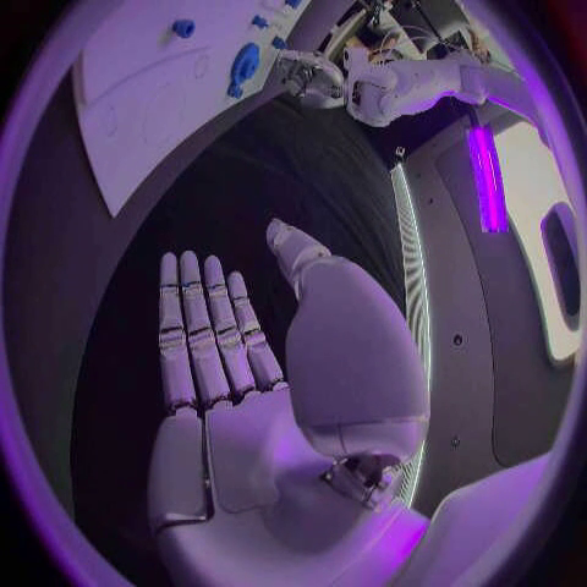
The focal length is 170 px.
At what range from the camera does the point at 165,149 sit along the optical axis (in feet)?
0.47

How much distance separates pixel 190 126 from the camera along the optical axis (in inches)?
6.30
